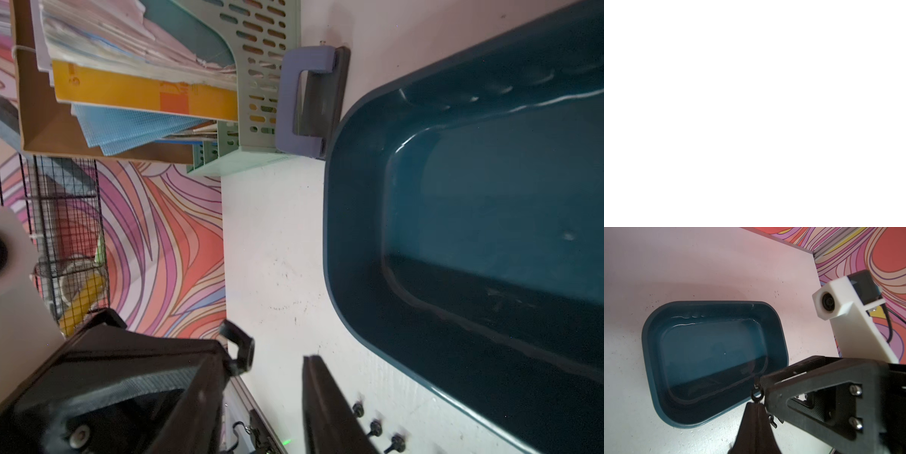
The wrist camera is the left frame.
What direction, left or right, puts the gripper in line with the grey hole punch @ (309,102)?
Right
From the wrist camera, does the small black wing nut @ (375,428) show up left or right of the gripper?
Right
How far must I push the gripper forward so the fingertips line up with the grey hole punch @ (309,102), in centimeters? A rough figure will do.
27 centimeters
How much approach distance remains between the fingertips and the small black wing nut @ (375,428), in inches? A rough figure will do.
3 inches
